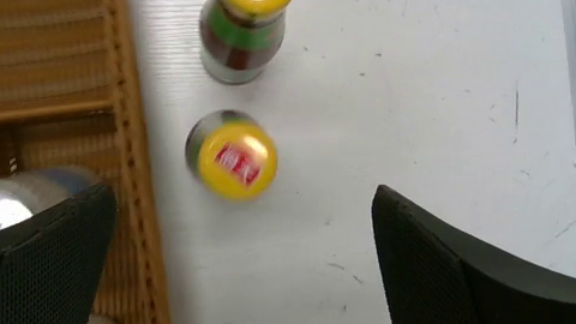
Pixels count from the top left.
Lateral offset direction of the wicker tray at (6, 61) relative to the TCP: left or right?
left

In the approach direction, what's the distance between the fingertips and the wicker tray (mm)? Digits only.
189

